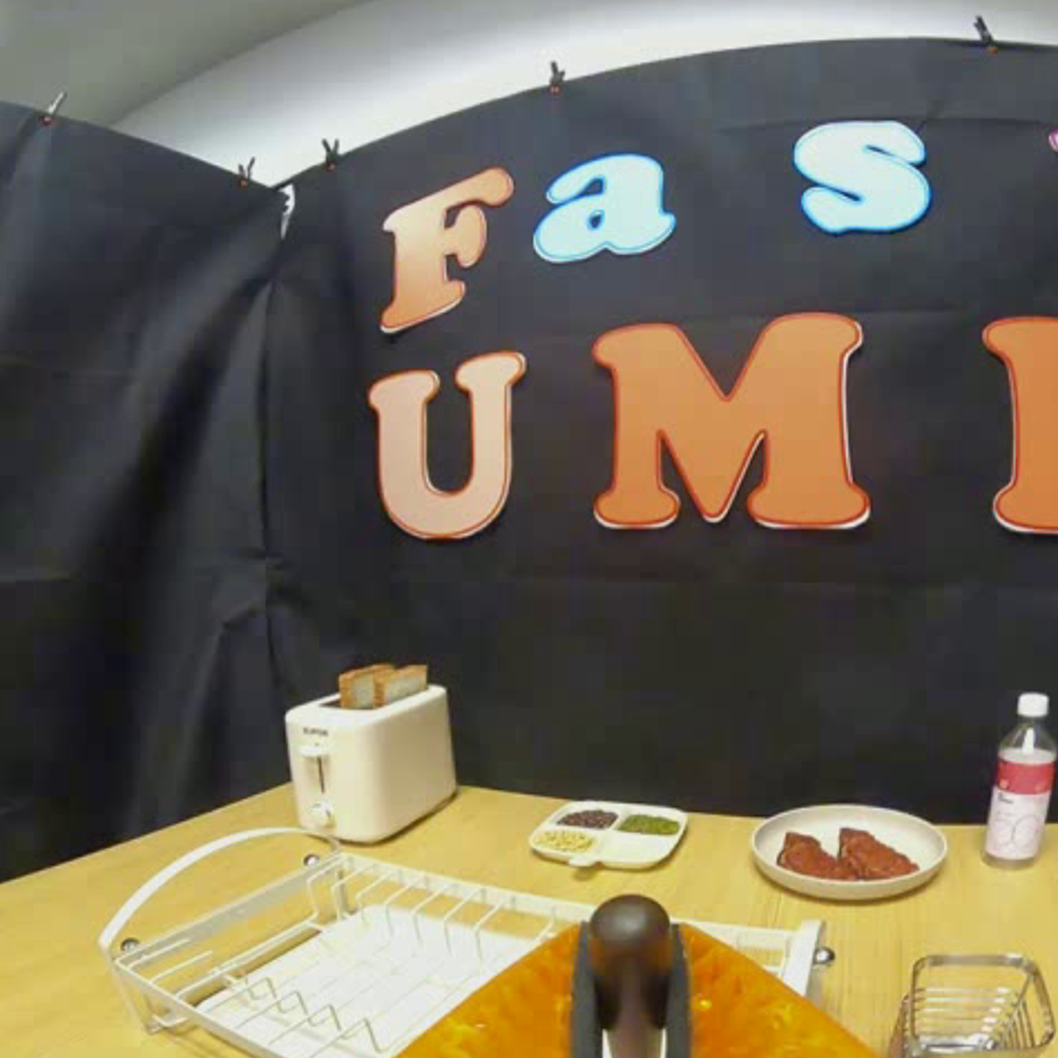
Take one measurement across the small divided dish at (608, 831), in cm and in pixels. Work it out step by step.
Real size ~ 15.7 cm
Edges: (530, 835), (684, 835)
Size in pixels = 684 - 530 = 154 px
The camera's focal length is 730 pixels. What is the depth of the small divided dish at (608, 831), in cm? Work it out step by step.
Depth = focal length * real size / size in pixels = 730 * 15.7 / 154 = 74.4 cm
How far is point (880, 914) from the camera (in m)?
0.540
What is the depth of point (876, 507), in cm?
80.2
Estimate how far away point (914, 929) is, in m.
0.509
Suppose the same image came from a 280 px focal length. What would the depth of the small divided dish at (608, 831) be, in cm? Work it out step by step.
Depth = focal length * real size / size in pixels = 280 * 15.7 / 154 = 28.5 cm
